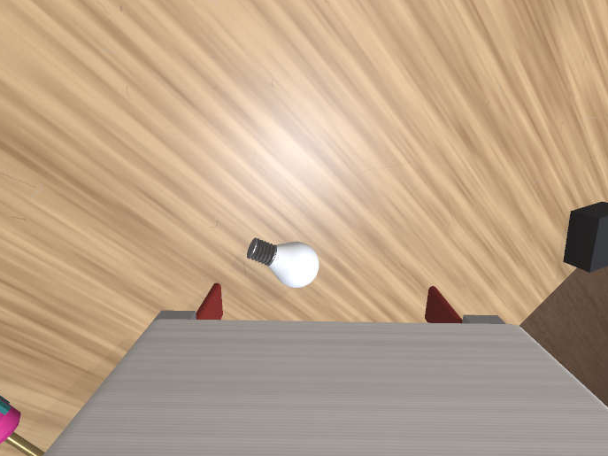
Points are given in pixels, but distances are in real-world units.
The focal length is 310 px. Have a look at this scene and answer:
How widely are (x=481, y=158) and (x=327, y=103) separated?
11.0cm

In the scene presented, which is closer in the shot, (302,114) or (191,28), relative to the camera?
(191,28)

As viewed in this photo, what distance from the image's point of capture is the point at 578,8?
18.1 centimetres

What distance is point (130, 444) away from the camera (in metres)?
0.060

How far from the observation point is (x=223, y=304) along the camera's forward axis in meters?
0.181

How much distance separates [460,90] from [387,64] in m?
0.050

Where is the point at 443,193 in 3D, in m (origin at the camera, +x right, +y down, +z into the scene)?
(0.090, -0.022, 0.198)

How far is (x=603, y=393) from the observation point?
6.371 feet

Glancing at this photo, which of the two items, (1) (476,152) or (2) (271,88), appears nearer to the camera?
(2) (271,88)

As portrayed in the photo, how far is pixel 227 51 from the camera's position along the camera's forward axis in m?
0.141

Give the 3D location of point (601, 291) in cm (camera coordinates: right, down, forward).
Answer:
(154.6, 33.1, 159.8)

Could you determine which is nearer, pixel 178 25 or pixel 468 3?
pixel 178 25

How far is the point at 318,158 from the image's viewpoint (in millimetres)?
169

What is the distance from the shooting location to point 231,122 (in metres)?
0.151

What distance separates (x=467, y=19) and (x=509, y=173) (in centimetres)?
10.0

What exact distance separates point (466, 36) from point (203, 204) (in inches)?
6.71

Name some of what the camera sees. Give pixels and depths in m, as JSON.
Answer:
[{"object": "screwdriver", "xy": [5, 425], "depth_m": 0.155}, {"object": "block", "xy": [596, 236], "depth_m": 0.221}, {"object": "bulb", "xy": [287, 261], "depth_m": 0.159}]

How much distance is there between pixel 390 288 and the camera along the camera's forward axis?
0.211m
